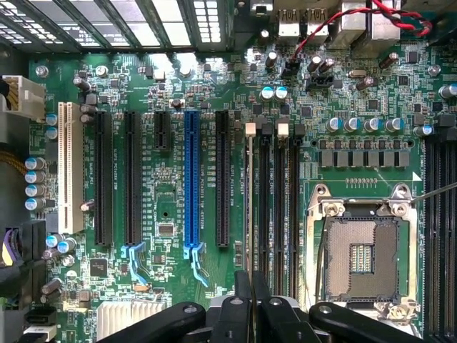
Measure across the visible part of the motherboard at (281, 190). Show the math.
Actual size ≈ 26.7 cm
Edges: (37, 195), (424, 188)
Apparent size = √((424 - 37)² + (195 - 188)²) = 387 px
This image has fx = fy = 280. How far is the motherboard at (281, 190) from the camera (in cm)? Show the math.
Distance = focal length · actual size / apparent size = 280 · 26.7 / 387 = 19.3 cm
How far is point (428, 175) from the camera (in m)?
0.192
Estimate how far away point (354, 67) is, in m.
0.193
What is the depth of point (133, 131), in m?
0.190
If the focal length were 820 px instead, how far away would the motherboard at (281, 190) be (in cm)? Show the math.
Distance = focal length · actual size / apparent size = 820 · 26.7 / 387 = 56.6 cm
